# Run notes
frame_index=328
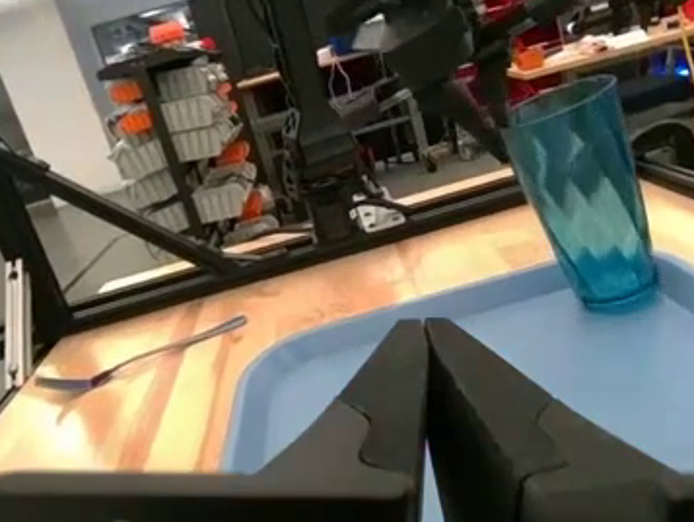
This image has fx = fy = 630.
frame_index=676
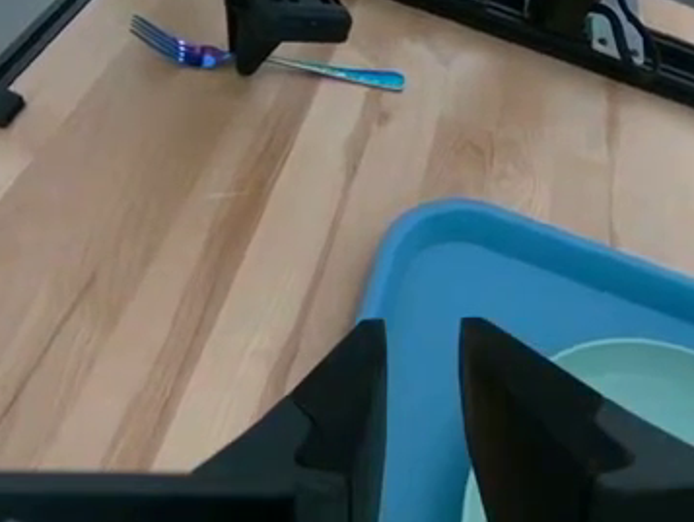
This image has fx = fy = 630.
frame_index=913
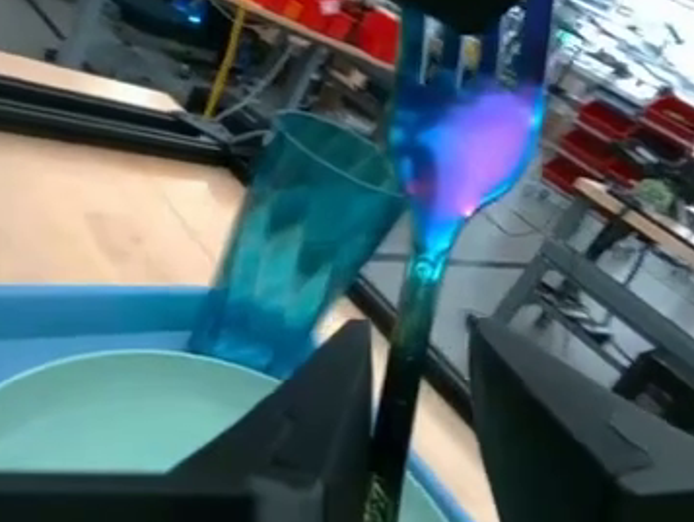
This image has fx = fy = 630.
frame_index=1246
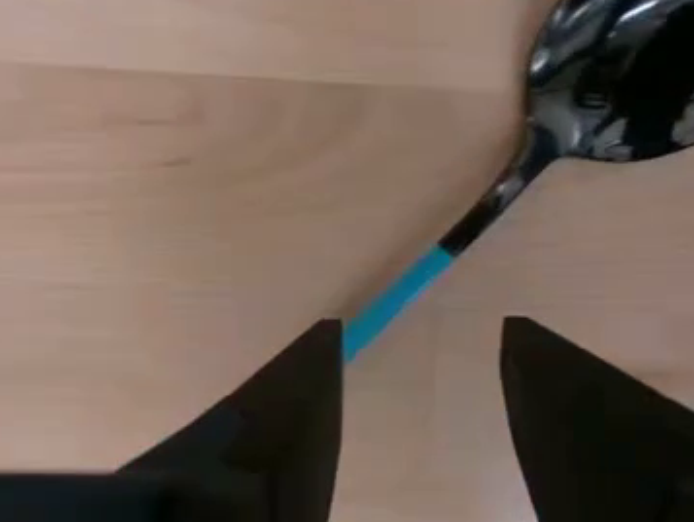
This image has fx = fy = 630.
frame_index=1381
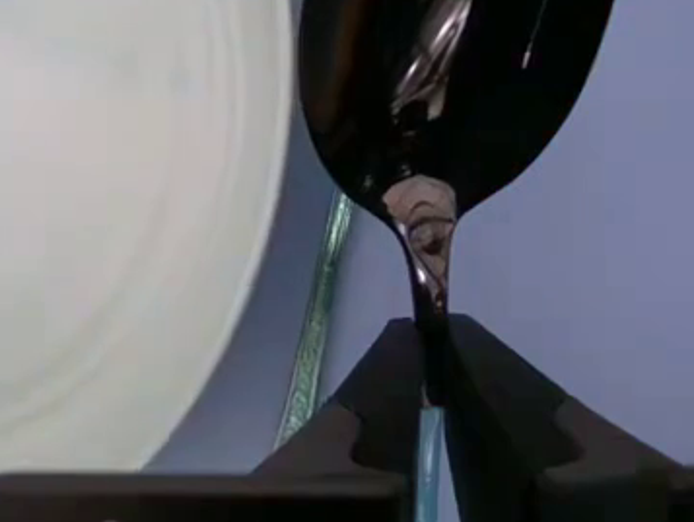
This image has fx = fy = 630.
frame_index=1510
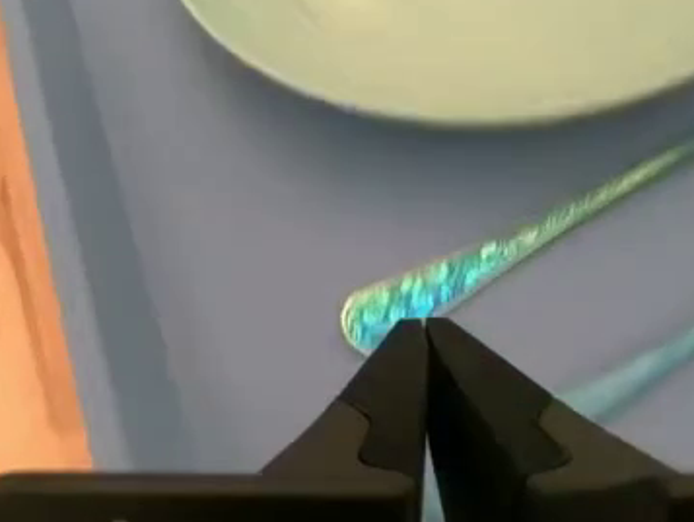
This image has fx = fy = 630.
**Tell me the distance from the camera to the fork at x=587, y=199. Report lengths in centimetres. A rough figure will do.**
19 cm

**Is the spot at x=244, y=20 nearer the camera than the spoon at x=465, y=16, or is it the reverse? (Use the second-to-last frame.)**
the spoon at x=465, y=16

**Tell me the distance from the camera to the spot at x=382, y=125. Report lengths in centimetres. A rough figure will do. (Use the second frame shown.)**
45 cm

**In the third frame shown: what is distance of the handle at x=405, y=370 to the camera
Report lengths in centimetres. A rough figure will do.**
10 cm

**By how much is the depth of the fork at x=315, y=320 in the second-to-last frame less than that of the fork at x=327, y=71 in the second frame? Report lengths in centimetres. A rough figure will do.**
30 cm

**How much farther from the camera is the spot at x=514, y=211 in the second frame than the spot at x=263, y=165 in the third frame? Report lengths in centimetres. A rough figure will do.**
10 cm

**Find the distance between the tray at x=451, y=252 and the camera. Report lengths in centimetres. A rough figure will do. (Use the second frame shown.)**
40 cm

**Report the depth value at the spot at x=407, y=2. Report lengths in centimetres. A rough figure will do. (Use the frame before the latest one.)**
9 cm

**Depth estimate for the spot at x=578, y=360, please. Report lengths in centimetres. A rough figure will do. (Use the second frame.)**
34 cm

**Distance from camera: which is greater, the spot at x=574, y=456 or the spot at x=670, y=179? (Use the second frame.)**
the spot at x=670, y=179

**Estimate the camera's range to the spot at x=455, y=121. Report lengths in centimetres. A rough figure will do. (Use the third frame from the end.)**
13 cm

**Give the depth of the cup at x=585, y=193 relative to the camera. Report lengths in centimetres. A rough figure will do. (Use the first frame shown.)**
43 cm

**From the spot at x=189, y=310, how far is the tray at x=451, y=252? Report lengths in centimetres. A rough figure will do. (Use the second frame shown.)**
16 cm

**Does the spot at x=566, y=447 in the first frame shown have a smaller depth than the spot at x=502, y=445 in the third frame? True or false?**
true

